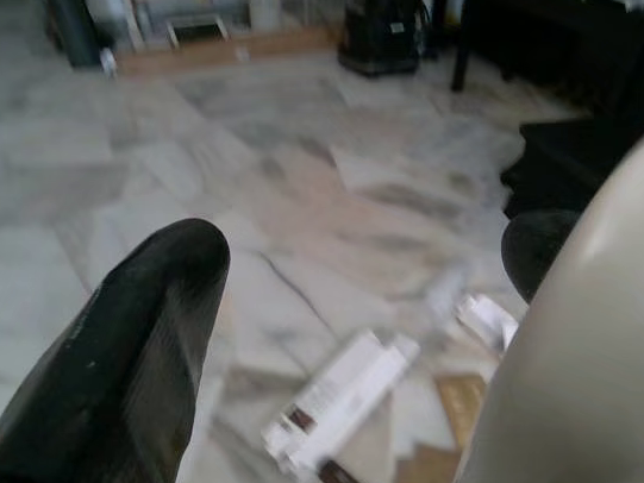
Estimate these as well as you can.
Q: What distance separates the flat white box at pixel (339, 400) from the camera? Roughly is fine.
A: 83cm
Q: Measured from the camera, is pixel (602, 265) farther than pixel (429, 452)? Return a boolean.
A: False
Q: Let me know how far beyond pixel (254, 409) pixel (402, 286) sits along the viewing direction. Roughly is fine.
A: 23cm
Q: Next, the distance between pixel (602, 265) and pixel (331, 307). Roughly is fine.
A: 99cm
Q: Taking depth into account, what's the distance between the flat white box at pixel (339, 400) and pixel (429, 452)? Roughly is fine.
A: 17cm
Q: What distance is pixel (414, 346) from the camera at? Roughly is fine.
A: 94cm
